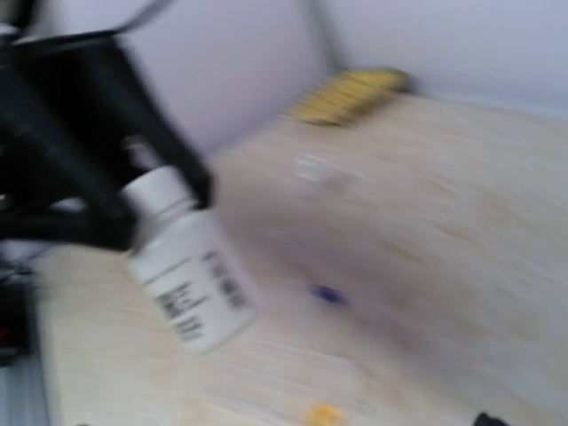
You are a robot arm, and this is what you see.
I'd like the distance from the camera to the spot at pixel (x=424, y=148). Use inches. ~23.8 in
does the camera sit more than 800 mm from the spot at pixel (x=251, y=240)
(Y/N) N
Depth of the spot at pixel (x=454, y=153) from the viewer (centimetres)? ~56.3 cm
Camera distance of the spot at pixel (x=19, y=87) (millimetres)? ~138 mm
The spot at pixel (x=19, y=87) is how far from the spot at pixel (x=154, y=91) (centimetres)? ~70.7 cm
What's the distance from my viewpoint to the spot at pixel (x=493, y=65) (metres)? ~0.643 m
